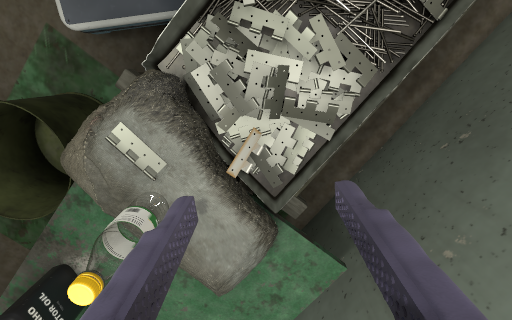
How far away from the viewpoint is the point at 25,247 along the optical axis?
1.446 m

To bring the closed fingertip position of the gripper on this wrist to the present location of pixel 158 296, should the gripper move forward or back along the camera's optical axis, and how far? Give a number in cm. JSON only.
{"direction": "back", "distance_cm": 6.0}

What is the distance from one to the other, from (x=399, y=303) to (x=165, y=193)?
473 mm

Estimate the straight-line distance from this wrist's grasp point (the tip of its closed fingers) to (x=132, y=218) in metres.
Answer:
0.317

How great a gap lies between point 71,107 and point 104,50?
0.943 ft

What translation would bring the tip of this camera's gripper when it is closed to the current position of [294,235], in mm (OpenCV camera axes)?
(81, 144, 466)

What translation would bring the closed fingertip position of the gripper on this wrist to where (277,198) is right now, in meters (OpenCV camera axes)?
(0.041, 0.058, 0.445)

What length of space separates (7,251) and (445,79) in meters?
2.216

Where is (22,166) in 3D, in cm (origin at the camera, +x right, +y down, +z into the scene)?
(-95.3, 2.7, 116.1)

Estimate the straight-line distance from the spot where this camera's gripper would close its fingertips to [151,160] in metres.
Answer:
0.373

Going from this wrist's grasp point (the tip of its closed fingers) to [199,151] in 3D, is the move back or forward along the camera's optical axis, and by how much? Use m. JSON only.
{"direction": "forward", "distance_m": 0.329}

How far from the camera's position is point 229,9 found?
1.661 ft

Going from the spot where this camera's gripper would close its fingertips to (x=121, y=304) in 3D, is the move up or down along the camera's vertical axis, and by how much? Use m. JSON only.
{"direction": "down", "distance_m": 0.020}

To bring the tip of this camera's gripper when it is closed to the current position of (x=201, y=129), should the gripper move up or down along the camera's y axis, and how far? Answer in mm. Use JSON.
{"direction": "up", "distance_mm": 80}

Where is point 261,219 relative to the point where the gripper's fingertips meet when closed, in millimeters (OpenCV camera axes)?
(5, 89, 376)

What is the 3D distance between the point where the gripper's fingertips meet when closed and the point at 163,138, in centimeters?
36.0

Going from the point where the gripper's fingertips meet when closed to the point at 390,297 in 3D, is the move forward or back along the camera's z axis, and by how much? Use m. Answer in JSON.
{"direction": "back", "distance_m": 0.074}

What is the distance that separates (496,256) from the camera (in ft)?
1.928

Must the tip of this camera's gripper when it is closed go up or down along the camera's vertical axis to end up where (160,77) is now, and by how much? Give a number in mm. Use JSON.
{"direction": "up", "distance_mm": 162}

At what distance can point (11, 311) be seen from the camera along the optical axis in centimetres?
53.2
